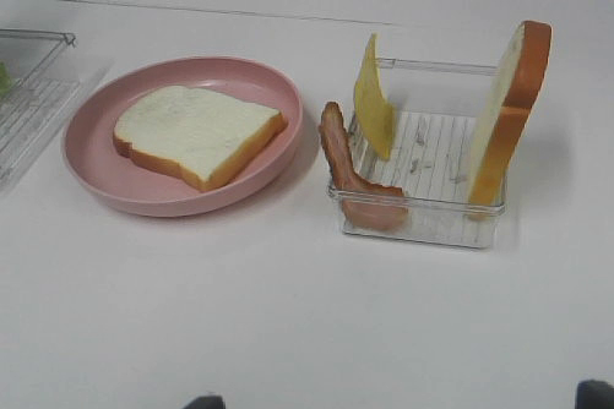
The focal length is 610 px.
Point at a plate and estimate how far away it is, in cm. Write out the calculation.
Location: (131, 189)
Opposite edges: (63, 137), (299, 137)
Apparent span = 299 − 63 = 236 px
Physical span ≈ 20.0 cm
Distance from the camera = focal length × physical span ÷ apparent span = 610 × 20.0 ÷ 236 = 51.7 cm
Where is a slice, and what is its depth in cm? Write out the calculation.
Location: (197, 135)
Opposite edges: (124, 112), (253, 155)
Apparent span = √((253 − 124)² + (155 − 112)²) = 136 px
Physical span ≈ 12.5 cm
Distance from the camera = focal length × physical span ÷ apparent span = 610 × 12.5 ÷ 136 = 56.1 cm
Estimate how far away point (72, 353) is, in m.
0.420
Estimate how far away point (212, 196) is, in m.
0.482
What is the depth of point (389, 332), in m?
0.428
